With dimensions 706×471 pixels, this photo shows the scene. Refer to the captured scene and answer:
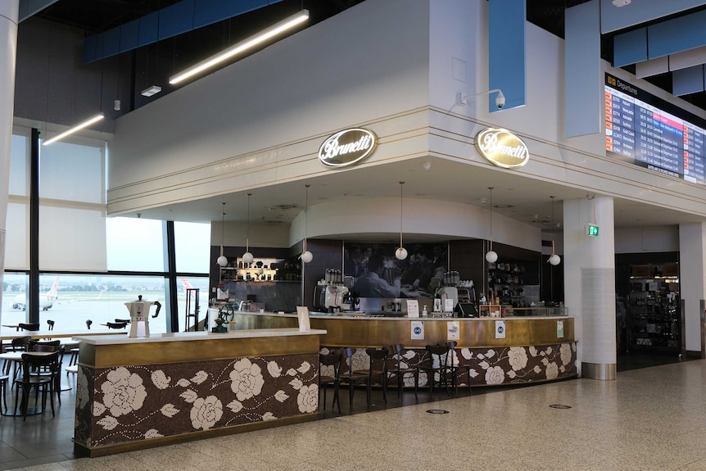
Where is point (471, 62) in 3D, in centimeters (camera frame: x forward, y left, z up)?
(782, -155, 226)

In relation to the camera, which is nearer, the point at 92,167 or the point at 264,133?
the point at 264,133

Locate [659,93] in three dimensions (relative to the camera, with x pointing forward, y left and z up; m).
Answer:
(11.46, -5.88, 2.72)

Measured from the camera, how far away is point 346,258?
12.8 metres

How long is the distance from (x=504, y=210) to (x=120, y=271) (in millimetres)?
8685

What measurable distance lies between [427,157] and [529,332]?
3843 millimetres

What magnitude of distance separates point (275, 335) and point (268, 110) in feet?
14.5

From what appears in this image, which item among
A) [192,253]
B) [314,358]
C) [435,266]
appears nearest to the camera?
[314,358]

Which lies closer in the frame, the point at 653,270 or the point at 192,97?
the point at 192,97

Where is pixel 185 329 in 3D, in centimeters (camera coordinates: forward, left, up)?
(1460, 409, -230)

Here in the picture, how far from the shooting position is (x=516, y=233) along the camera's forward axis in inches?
533

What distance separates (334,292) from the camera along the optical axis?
11844 mm

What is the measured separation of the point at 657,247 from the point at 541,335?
6.51 metres

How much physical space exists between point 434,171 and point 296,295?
649cm

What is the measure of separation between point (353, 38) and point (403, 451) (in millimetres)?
5535

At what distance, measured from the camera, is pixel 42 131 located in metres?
12.5

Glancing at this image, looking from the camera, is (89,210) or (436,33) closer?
(436,33)

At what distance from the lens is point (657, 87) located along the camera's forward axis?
452 inches

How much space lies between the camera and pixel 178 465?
15.8ft

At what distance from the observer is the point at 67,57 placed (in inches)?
494

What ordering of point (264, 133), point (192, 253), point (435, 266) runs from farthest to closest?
1. point (192, 253)
2. point (435, 266)
3. point (264, 133)

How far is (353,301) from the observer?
12.3 m

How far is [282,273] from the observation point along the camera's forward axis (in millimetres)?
13906
